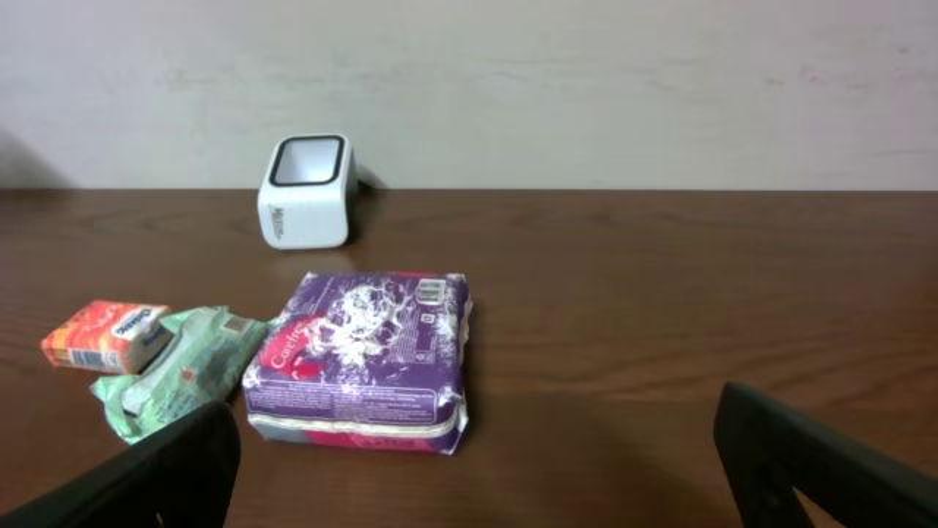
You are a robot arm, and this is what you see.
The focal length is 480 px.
Current distance from fingertips to the orange box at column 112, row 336? Measure in cm. No need to be exact. Say it as you would aloud. Answer: thirty-five centimetres
From the fingertips, how far forward (along the gripper axis) is the teal packet? Measure in cm. No need to be exact. Say it as you would aloud. Answer: sixteen centimetres
How far forward of the tool tip is the white scanner, along the tool axis? Measure in cm. No need to be exact. Say it as you would aloud. Answer: thirty-eight centimetres
